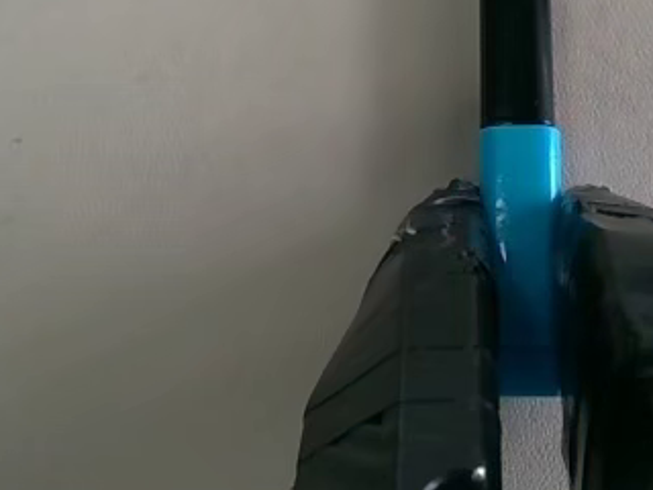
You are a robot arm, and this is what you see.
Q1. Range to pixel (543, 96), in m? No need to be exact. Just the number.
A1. 0.09

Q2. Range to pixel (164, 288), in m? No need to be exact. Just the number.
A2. 0.11

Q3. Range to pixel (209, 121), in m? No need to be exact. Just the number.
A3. 0.11

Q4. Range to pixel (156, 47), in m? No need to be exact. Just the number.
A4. 0.11

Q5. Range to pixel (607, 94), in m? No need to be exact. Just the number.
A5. 0.10

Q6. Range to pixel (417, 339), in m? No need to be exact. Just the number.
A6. 0.07

